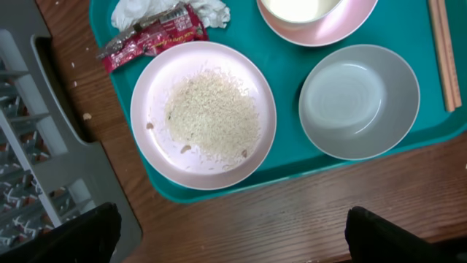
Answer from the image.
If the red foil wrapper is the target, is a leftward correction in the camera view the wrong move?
no
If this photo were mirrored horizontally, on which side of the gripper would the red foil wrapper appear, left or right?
right
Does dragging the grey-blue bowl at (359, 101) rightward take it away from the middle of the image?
yes
